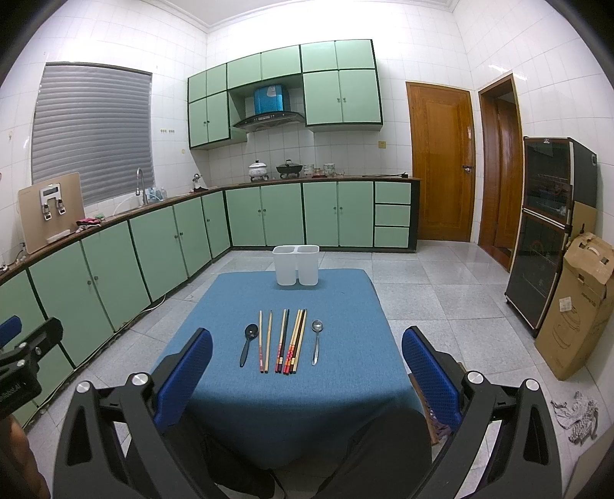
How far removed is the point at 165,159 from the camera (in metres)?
2.14

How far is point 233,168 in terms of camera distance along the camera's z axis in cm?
293.7

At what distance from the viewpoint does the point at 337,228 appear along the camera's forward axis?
241.4 centimetres

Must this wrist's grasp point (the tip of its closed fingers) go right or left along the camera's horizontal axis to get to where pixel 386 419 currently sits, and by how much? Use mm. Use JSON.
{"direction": "right", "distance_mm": 134}

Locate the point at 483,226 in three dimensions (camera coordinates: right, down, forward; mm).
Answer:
(2234, -443, 2343)

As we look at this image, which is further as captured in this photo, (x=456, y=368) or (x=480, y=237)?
(x=480, y=237)

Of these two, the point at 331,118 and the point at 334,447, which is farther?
the point at 331,118

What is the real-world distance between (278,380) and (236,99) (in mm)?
3064

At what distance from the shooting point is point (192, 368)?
90 mm

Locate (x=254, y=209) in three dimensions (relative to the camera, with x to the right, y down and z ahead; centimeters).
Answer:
(-58.5, -57.8, 253.6)

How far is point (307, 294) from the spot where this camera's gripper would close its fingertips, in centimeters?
62.1

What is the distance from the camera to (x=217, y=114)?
2.26 metres

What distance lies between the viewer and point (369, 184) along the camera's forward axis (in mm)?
2158

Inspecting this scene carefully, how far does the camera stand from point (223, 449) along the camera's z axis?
0.41 meters

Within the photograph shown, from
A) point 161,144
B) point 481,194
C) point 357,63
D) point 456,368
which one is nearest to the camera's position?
point 456,368

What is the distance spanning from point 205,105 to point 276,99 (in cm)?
89.9

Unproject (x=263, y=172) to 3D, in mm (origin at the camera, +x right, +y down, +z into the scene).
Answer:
(-506, -1039, 2579)

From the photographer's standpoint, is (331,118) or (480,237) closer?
(331,118)

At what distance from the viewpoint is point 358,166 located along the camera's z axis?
2.60m

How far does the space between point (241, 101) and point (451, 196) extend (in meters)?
2.93

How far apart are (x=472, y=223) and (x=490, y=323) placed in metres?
1.90

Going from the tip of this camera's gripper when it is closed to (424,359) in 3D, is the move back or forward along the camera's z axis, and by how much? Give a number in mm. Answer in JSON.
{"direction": "back", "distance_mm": 39}

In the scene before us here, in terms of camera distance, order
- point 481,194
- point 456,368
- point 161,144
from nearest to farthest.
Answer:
point 456,368 → point 161,144 → point 481,194

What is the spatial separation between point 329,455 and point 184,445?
0.34 metres

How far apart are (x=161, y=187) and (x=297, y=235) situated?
1.65m

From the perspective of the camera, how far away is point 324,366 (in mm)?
460

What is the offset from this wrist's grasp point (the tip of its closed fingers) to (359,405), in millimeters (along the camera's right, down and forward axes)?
(97, 235, 248)
